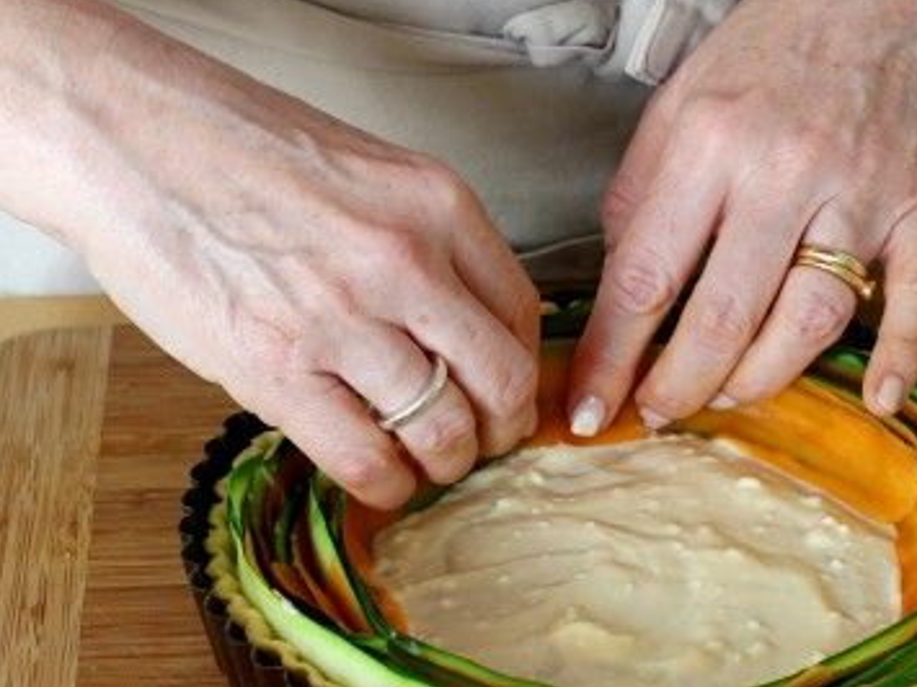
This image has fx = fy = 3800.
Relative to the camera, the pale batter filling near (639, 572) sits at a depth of 39.1 in.
